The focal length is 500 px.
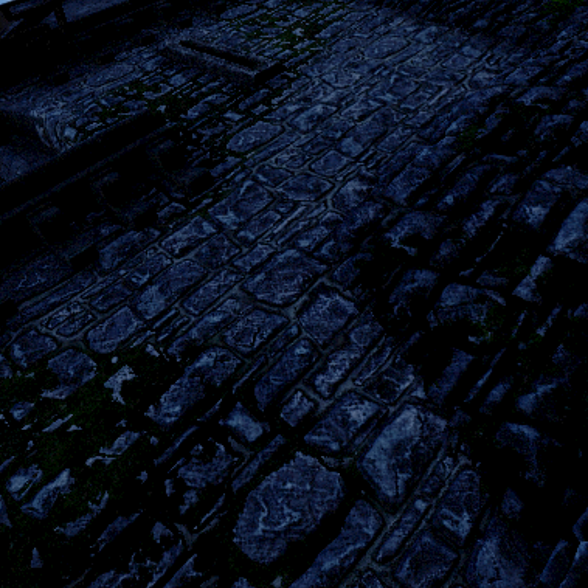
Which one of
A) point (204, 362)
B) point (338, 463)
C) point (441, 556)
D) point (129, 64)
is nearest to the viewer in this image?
point (441, 556)

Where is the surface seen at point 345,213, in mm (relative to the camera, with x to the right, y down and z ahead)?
(549, -933, 5789)

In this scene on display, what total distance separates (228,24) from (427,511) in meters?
9.62

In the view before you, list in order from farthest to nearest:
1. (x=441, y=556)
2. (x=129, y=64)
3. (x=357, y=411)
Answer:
(x=129, y=64) → (x=357, y=411) → (x=441, y=556)

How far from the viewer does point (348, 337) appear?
4626 mm

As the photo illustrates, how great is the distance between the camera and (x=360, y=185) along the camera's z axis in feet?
20.1

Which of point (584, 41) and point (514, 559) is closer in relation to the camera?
point (514, 559)

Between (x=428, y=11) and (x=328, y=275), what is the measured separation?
7.15 m

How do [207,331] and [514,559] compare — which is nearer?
[514,559]

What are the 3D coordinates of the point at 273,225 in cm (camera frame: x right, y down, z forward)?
(-26, -78, 565)

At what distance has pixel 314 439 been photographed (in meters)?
3.97

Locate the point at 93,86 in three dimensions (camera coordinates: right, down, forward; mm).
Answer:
(-3518, -3640, 8137)

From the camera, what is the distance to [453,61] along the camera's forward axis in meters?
8.34

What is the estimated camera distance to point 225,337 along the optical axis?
4.60 meters

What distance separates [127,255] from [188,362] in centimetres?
166

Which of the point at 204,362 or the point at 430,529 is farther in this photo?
the point at 204,362

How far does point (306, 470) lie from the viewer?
3805mm

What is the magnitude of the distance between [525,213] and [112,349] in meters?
4.15

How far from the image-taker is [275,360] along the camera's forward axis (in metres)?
4.44

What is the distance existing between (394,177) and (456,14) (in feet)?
17.1

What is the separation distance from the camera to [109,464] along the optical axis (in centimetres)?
377

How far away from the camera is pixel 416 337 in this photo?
4.56m

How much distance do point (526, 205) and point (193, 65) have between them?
20.2 feet
